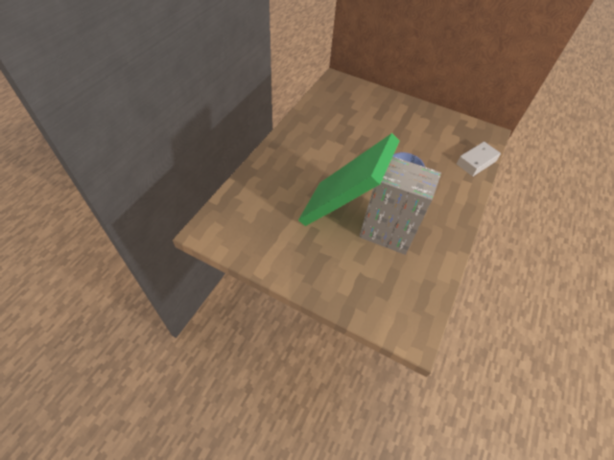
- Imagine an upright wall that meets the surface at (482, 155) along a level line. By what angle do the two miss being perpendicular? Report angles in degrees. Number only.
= 0
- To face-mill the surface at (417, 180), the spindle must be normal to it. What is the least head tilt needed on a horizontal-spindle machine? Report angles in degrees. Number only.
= 90
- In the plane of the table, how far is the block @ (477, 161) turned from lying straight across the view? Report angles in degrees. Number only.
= 37
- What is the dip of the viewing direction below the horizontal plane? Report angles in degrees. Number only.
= 54
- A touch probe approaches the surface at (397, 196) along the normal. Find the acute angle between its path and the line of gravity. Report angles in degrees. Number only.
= 90
